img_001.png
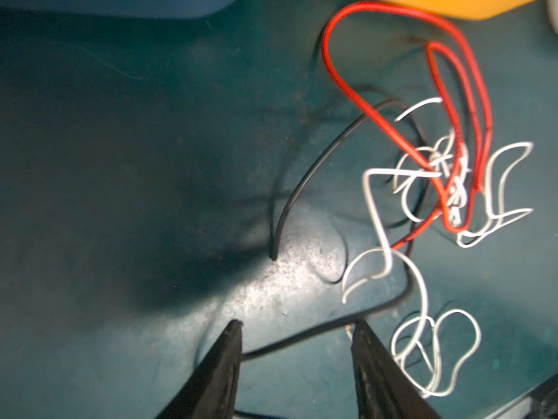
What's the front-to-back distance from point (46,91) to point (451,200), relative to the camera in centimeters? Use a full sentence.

The difference in camera distance, point (451,200) minus point (46,91), is 5.0 centimetres.

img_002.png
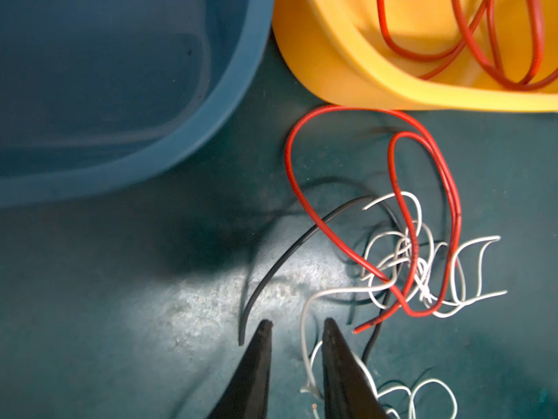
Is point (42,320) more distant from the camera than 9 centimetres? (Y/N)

Y

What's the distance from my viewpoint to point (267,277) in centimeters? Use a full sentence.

Looking through the camera, point (267,277) is about 13.7 centimetres away.

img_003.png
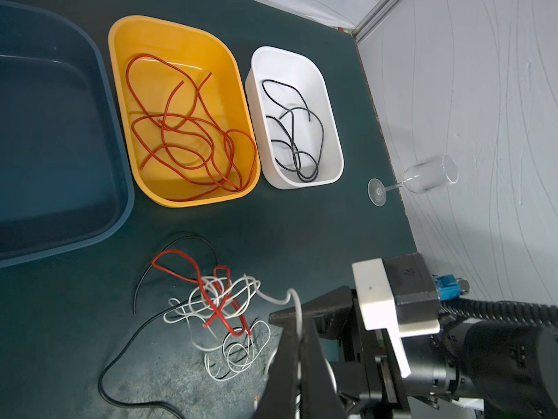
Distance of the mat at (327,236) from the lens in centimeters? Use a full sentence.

Measured from the camera, the mat at (327,236) is 48.4 centimetres away.

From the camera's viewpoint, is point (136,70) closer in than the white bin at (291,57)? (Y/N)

Y

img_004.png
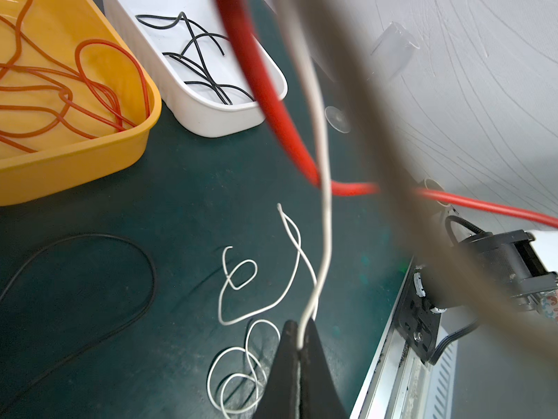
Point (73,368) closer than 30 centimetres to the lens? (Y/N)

Y

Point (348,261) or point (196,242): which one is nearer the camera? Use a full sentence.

Comparing how far point (348,261) and point (196,242) are from the camera, the nearer is point (196,242).

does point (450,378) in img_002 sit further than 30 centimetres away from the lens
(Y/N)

N

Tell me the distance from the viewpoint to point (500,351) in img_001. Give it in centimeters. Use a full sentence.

The camera sees point (500,351) in img_001 at a depth of 21.5 centimetres.

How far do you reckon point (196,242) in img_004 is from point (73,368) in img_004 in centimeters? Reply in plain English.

Straight-line distance, point (196,242) in img_004 to point (73,368) in img_004: 11.6 centimetres.

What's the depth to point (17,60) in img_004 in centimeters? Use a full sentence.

Point (17,60) in img_004 appears at a camera distance of 24.0 centimetres.

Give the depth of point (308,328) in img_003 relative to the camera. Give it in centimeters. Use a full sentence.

Point (308,328) in img_003 sits 8.6 centimetres from the camera.

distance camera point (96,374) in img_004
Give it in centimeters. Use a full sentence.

The range from the camera to point (96,374) in img_004 is 17.7 centimetres.

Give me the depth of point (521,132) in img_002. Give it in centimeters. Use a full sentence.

Relative to the camera, point (521,132) in img_002 sits at a depth of 16.7 centimetres.

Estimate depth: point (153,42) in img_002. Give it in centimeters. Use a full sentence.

The distance between the lens and point (153,42) in img_002 is 10.3 centimetres.

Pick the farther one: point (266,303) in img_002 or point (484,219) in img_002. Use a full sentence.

Comparing how far point (266,303) in img_002 and point (484,219) in img_002 are from the camera, the farther is point (484,219) in img_002.

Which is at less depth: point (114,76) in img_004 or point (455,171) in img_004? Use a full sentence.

Of point (455,171) in img_004 and point (114,76) in img_004, the one nearer the lens is point (114,76) in img_004.

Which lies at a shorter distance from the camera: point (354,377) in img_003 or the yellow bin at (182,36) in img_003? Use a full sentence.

Looking at point (354,377) in img_003 and the yellow bin at (182,36) in img_003, what sits nearer the lens is point (354,377) in img_003.

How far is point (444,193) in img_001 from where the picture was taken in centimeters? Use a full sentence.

In camera coordinates, point (444,193) in img_001 has a depth of 11.8 centimetres.

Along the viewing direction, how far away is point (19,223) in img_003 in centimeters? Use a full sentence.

In camera coordinates, point (19,223) in img_003 has a depth of 27.4 centimetres.

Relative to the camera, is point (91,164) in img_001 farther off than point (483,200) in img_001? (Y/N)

N

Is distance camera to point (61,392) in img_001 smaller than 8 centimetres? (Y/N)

N

